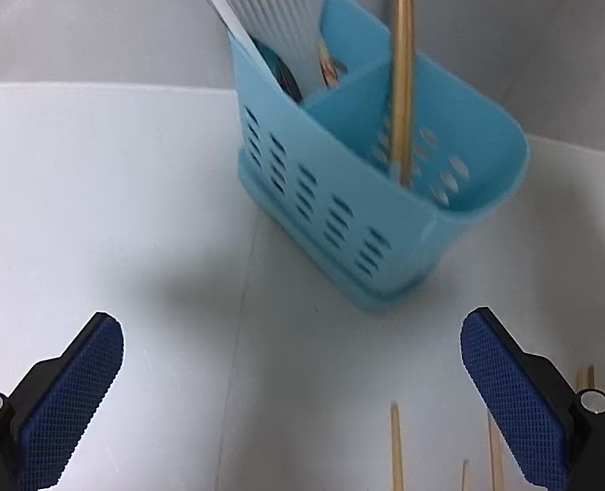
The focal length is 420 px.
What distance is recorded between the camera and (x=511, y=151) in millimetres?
184

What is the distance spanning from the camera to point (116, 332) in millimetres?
104

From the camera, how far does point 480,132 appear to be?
0.201 m

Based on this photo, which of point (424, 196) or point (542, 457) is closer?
point (542, 457)

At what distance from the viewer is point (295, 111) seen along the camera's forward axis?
18.2 cm

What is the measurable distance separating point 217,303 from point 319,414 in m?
0.097

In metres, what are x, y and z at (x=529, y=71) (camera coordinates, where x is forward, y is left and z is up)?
(0.289, -0.189, 0.138)

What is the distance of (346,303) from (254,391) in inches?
3.27

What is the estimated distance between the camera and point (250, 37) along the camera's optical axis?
0.194 metres

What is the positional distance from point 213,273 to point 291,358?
0.077m

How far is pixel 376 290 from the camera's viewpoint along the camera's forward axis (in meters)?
0.256

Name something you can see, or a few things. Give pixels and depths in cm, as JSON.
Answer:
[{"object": "blue slotted utensil holder", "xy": [362, 178], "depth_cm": 17.6}]

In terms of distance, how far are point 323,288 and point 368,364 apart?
5.9 cm

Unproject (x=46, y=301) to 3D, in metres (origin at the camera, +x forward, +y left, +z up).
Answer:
(0.257, 0.180, -0.044)

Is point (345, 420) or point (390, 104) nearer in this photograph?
point (390, 104)

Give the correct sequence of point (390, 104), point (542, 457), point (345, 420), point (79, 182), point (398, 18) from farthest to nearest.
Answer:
point (79, 182) > point (345, 420) > point (390, 104) > point (398, 18) > point (542, 457)

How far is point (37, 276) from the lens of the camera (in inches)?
10.37

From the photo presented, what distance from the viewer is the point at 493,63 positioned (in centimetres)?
28.8
